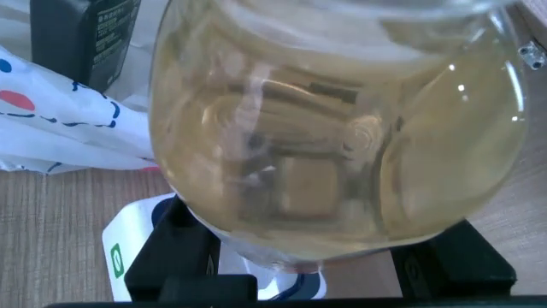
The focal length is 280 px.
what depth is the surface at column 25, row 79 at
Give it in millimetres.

125

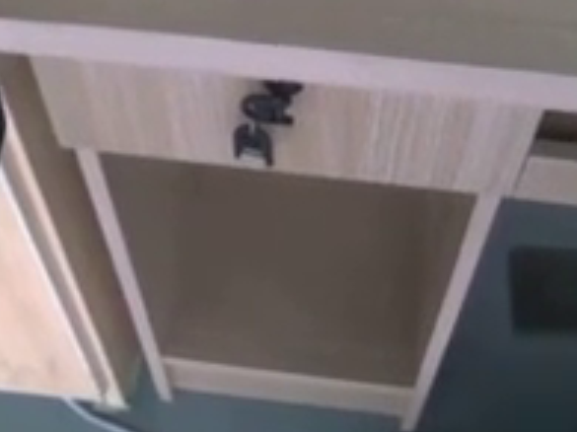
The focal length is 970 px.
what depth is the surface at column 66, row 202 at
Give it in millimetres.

730

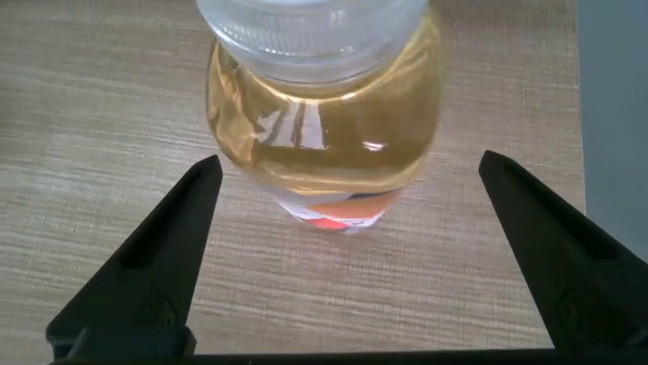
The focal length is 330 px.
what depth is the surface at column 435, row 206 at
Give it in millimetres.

207

